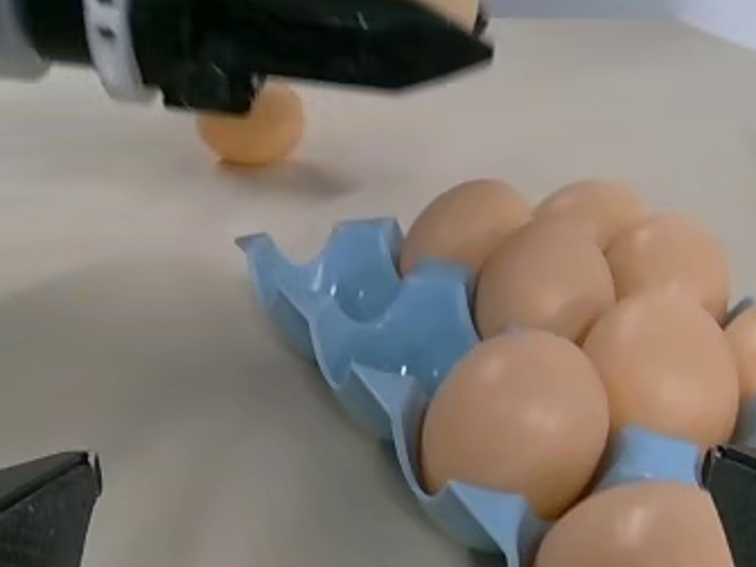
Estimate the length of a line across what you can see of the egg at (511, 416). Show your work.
Physical span ≈ 4.0 cm
Opposite edges: (431, 398), (607, 439)
Span in pixels = √((607 − 431)² + (439 − 398)²) = 181 px
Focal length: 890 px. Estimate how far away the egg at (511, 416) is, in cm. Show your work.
Distance = focal length × physical span / span in pixels = 890 × 4.0 / 181 = 19.7 cm
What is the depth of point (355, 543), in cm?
21.8
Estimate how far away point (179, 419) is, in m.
0.252
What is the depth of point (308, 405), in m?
0.264
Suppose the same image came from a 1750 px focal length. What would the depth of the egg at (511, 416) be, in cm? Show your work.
Distance = focal length × physical span / span in pixels = 1750 × 4.0 / 181 = 38.7 cm
